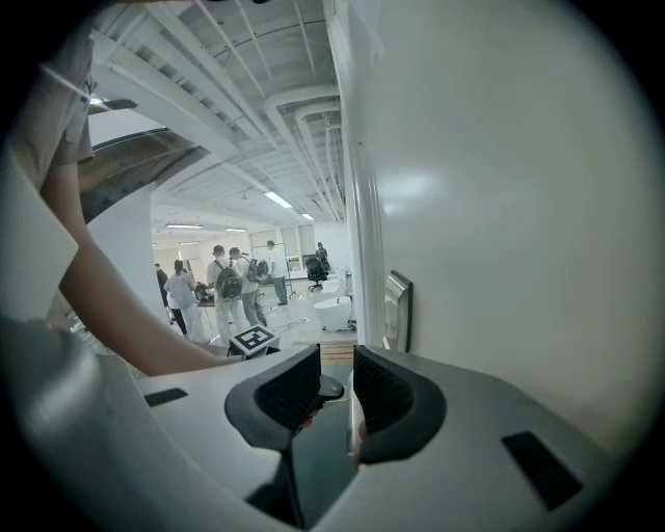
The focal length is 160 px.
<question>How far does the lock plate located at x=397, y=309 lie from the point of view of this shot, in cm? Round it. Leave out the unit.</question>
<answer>16</answer>
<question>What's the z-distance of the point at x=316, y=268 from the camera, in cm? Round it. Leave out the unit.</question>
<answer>460</answer>
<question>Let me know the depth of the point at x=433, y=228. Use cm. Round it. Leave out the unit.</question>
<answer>9</answer>
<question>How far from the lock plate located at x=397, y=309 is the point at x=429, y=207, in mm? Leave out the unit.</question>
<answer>109</answer>
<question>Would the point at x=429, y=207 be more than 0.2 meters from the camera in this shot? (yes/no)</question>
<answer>no</answer>
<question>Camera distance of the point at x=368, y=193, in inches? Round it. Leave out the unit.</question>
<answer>11</answer>
